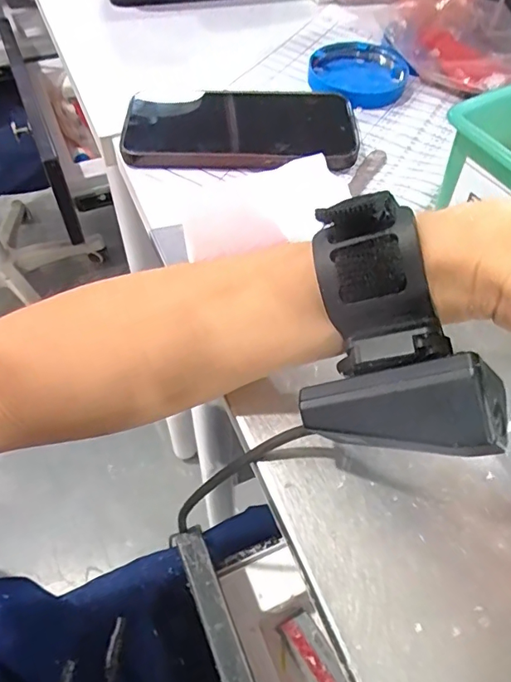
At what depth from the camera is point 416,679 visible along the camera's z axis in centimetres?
17.7

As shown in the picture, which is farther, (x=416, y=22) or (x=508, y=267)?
(x=416, y=22)

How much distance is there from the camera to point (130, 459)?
42.20 inches

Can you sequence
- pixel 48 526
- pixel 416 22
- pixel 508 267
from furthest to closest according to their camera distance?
pixel 48 526 > pixel 416 22 > pixel 508 267

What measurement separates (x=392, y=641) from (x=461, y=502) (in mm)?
62

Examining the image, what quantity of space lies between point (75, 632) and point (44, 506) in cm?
73.1

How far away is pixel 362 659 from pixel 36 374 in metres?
0.176

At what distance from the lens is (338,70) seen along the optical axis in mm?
419

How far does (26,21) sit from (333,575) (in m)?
0.917

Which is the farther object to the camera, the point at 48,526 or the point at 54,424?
the point at 48,526

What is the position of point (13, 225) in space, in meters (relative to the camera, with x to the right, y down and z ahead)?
(-0.685, -0.328, 1.419)

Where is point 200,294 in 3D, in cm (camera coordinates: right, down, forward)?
(-2.2, -1.9, 20.3)

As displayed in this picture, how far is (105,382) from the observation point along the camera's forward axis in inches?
8.61

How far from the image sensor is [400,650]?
0.182 metres

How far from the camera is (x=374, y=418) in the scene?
178mm

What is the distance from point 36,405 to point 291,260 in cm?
13.6

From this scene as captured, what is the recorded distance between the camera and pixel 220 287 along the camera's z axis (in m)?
0.199

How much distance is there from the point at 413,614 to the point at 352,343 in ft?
0.342

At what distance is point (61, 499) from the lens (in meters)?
1.049

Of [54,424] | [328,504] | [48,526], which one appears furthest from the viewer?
[48,526]

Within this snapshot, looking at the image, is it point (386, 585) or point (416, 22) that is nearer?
point (386, 585)

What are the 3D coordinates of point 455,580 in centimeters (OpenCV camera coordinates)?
(7.7, 9.3, 19.4)

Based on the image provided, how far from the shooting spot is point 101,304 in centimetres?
22.5
